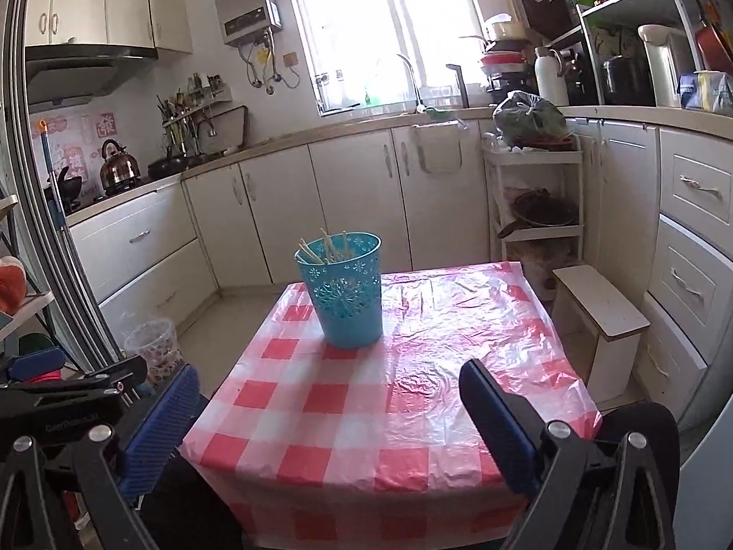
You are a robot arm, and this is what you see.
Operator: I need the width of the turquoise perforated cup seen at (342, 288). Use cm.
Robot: I'd put it at 11.2 cm.
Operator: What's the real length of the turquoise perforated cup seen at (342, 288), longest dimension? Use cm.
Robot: Somewhere around 19.2 cm.
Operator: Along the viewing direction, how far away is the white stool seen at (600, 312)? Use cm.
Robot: Roughly 61.9 cm from the viewpoint.
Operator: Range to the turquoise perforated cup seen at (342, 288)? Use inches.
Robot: The turquoise perforated cup seen at (342, 288) sits about 18.0 in away.
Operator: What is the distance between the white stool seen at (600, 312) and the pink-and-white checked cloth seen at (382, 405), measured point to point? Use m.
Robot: Around 0.688 m, point to point.
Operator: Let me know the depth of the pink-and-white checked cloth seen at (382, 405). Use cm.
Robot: It's 38.6 cm away.
